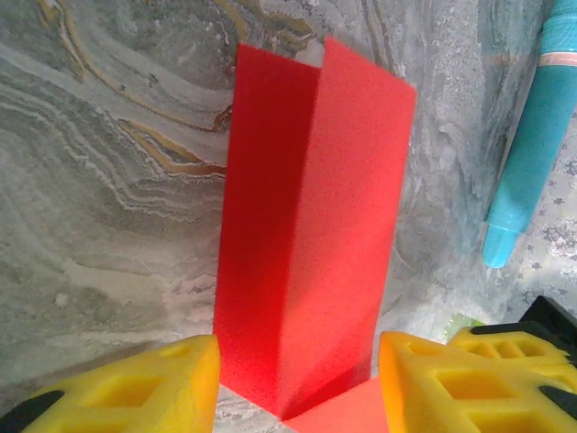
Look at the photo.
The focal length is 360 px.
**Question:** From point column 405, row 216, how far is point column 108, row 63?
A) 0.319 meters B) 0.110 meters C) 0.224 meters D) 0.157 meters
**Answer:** D

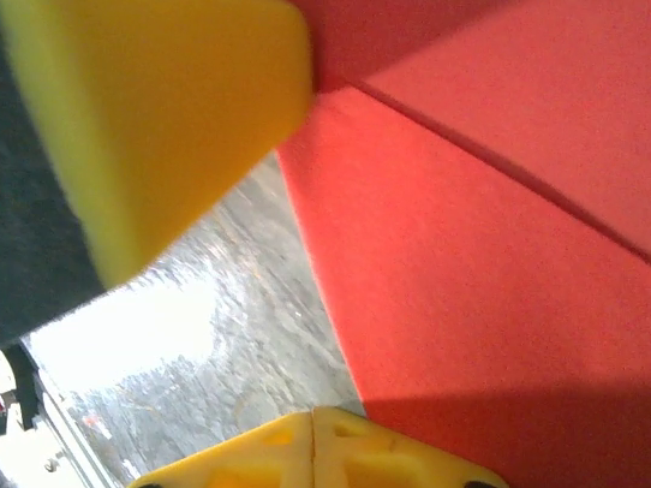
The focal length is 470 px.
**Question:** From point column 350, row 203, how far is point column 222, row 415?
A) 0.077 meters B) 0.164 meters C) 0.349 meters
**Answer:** A

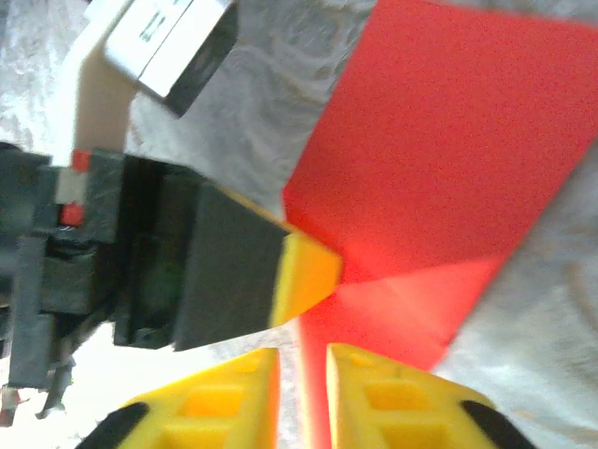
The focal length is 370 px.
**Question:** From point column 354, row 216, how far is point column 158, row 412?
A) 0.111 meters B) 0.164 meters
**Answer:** A

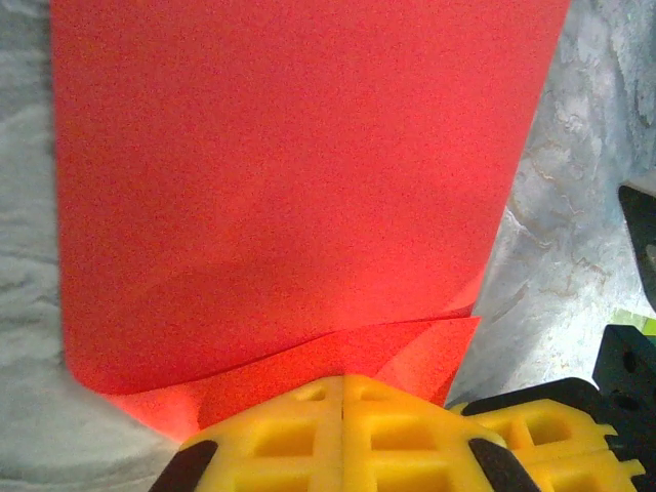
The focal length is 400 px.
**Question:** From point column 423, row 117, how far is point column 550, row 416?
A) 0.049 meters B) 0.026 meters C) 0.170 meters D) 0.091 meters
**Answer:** D

